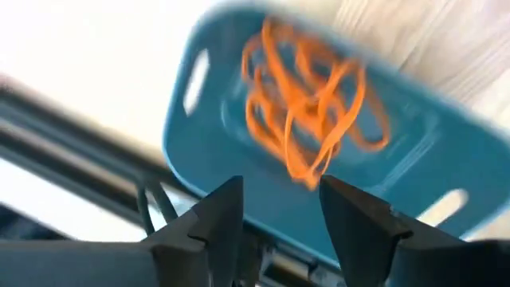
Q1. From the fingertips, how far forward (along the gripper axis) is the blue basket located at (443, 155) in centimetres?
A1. 4.8 centimetres

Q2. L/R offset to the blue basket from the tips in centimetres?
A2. right 10.3 centimetres

